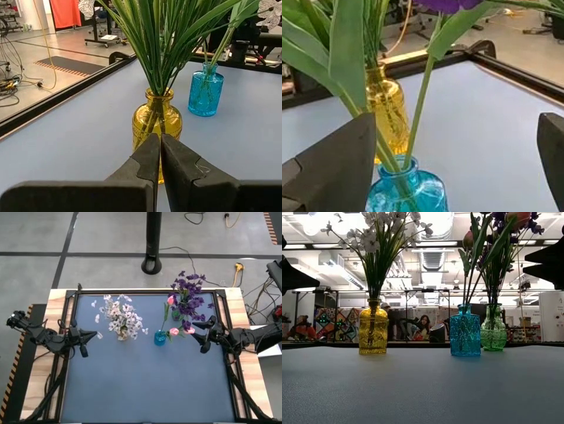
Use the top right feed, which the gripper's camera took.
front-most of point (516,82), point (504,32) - point (516,82)
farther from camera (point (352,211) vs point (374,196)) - point (374,196)
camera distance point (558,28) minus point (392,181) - 3.461 meters
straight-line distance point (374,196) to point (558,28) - 3.875 meters
